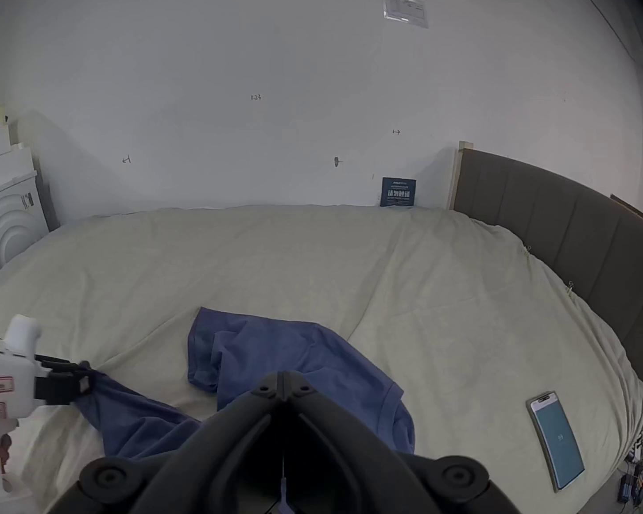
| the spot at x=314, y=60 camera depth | 0.85 metres |
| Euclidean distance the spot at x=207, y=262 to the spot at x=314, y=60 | 0.92 metres |
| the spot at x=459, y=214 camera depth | 0.97 metres |
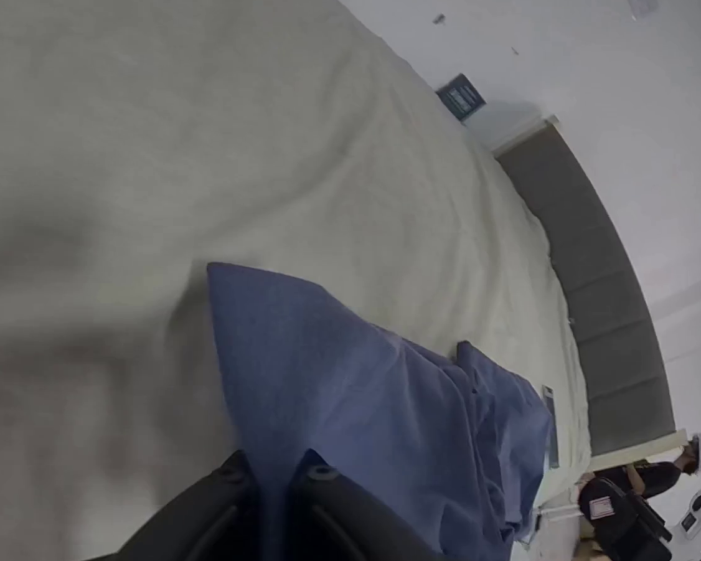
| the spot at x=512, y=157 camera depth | 1.28 metres |
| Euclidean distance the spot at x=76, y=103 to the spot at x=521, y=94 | 1.48 metres |
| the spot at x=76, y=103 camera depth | 0.13 metres |
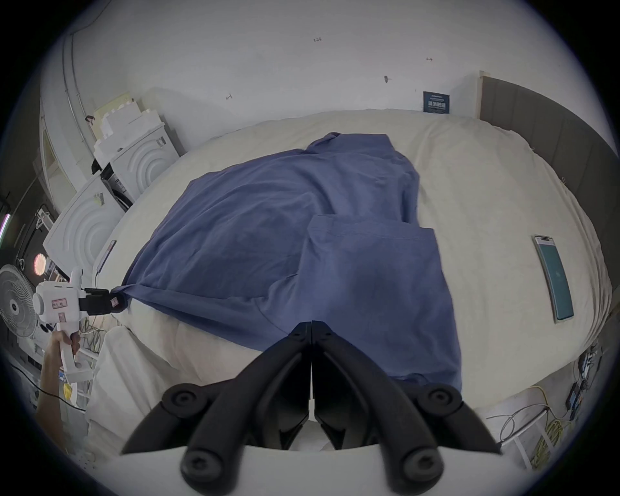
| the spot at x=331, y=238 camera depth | 0.21 metres |
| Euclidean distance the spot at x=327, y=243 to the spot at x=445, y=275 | 0.15 metres |
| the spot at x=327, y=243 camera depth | 0.21 metres |
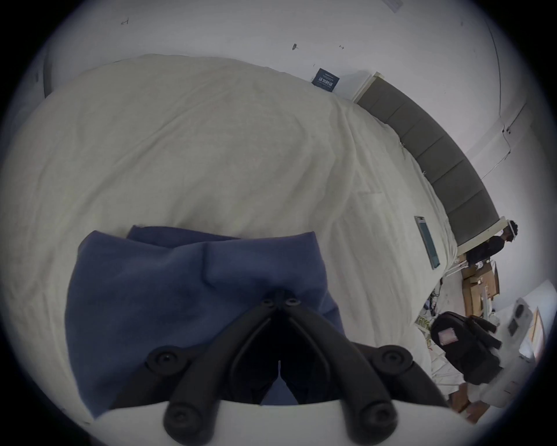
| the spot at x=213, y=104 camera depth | 0.23 metres |
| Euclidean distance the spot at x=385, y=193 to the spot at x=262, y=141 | 0.29 metres |
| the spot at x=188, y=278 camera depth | 0.10 metres |
